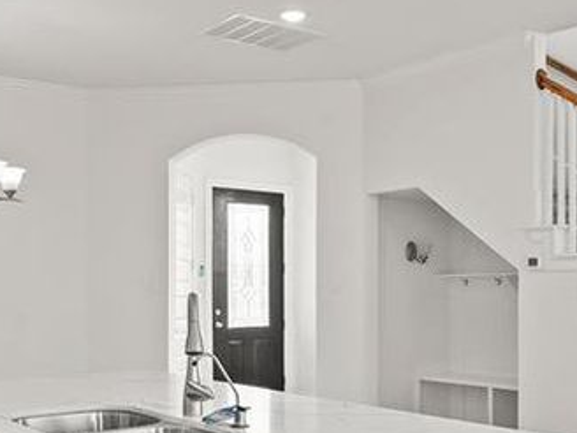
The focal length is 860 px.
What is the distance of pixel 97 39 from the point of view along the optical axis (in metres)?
5.42

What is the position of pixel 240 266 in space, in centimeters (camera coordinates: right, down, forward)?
(-44, 47, 770)

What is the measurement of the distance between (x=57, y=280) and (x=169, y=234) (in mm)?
921

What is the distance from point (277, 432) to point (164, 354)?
449cm

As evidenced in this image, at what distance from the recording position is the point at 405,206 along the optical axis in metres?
6.63

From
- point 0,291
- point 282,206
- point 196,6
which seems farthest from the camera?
point 282,206

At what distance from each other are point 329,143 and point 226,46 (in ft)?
4.14

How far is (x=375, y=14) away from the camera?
500 centimetres

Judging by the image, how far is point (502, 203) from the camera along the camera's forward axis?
548 cm

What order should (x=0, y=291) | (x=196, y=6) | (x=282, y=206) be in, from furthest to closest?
(x=282, y=206) > (x=0, y=291) > (x=196, y=6)

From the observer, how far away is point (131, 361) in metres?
6.55

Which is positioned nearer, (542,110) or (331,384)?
(542,110)

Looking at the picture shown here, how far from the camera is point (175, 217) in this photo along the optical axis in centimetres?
715

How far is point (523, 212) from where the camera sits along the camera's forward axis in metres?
5.34

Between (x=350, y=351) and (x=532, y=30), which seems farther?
(x=350, y=351)

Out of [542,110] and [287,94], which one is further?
[287,94]

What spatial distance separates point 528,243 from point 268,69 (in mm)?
2195

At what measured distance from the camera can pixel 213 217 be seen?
7.57m

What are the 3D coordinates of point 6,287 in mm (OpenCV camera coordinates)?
(-2072, 534, 6248)

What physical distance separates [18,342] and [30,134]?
1.54 metres

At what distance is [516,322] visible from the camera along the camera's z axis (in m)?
6.33

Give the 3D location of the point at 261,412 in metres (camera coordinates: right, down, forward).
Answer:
(-0.08, 0.60, 2.55)

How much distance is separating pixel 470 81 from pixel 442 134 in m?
0.39
